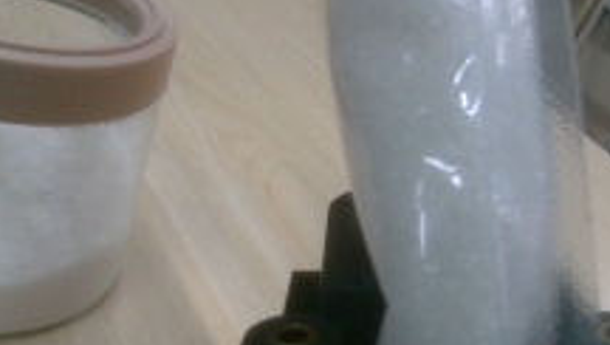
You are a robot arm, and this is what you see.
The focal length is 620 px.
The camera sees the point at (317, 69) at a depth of 0.431 metres.
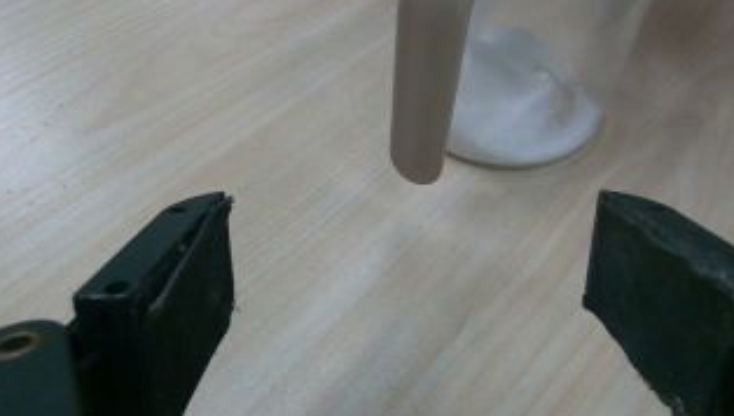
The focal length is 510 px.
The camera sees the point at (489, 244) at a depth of 0.168 metres.
